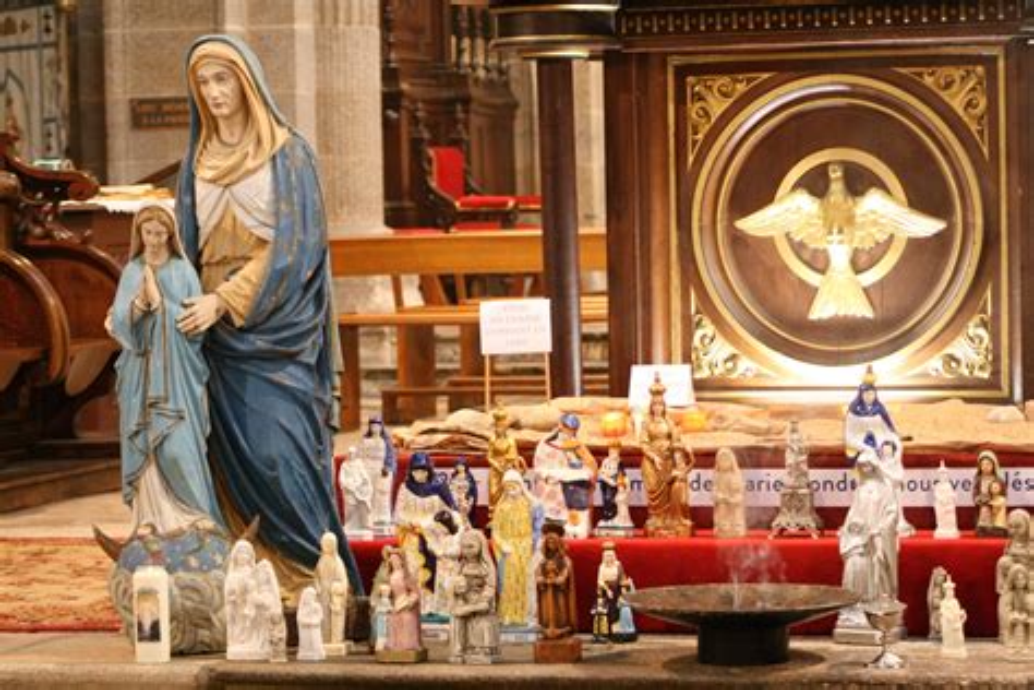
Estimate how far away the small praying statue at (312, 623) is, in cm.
1031.2
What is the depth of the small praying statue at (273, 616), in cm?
1028.3
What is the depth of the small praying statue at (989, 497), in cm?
1072.6
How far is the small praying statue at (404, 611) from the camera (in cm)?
1020.8
